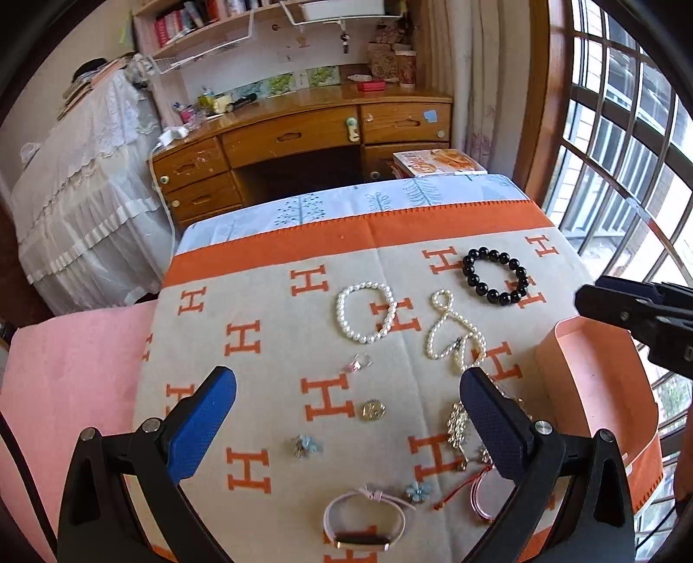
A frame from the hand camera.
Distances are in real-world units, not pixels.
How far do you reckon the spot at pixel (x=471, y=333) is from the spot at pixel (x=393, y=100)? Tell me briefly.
Roughly 825 millimeters.

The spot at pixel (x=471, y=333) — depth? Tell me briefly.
Approximately 257 millimeters.

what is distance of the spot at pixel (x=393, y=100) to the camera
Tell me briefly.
Maybe 710 millimeters.

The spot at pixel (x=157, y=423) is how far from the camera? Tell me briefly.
I'd estimate 63 millimeters.

